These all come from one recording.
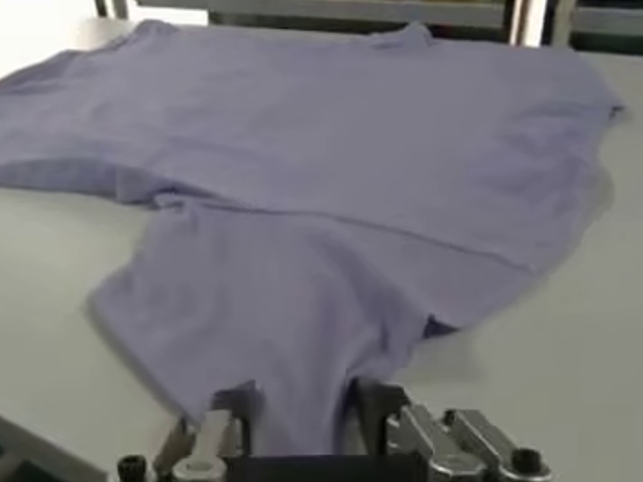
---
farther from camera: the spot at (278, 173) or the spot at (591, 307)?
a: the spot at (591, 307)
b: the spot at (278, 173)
b
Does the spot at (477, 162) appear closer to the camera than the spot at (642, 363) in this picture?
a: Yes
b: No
b
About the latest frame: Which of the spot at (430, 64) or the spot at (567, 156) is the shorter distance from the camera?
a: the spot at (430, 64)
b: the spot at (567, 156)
b
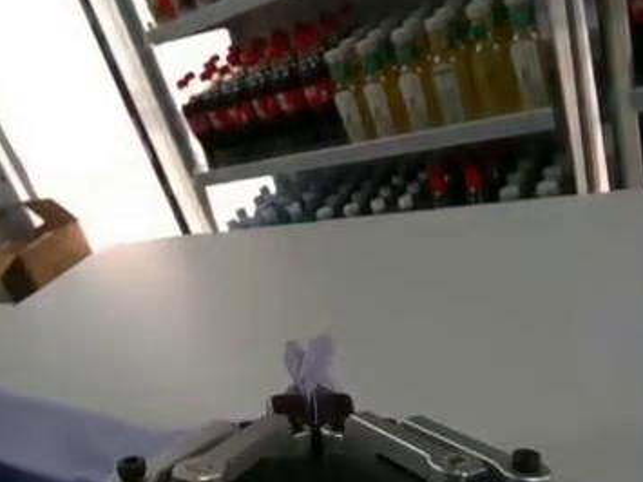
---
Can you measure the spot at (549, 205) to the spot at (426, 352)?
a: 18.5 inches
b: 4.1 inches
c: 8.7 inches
c
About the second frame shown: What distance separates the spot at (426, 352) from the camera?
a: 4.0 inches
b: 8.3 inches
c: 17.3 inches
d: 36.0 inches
c
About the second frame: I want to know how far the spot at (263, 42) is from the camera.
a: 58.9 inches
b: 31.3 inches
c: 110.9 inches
a
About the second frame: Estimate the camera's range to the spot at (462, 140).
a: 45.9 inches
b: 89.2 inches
a
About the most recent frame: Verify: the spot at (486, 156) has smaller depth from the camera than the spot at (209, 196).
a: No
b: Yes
b
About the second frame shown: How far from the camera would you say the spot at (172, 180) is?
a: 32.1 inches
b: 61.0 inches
b
